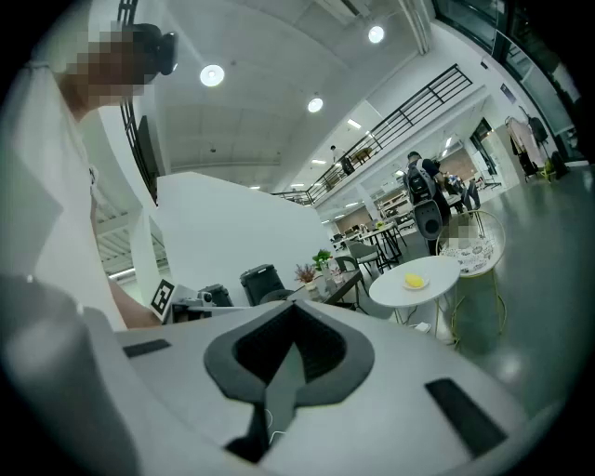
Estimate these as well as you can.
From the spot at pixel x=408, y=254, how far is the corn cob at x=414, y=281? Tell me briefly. Close to 2.76 m.
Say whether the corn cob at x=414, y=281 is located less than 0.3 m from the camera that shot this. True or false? false
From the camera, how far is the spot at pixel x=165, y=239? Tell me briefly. Somewhere near 2.02 m.
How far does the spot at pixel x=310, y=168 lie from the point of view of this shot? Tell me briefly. The depth is 6.78 m.
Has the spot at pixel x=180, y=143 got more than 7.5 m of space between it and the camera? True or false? false
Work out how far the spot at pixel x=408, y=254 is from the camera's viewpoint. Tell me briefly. The spot at pixel x=408, y=254 sits about 2.53 m away.
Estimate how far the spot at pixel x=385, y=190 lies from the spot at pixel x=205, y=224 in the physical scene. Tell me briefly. That's roughly 5.25 m.
